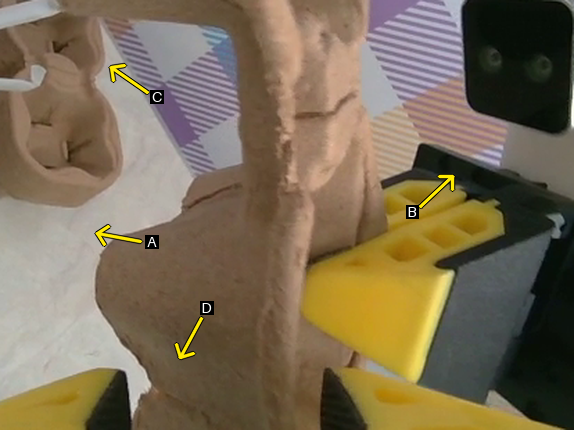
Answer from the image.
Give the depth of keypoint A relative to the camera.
About 53 centimeters.
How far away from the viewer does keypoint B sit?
About 20 centimeters.
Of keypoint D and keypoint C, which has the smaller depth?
Keypoint D.
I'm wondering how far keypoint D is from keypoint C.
About 59 centimeters.
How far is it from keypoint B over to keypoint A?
About 41 centimeters.
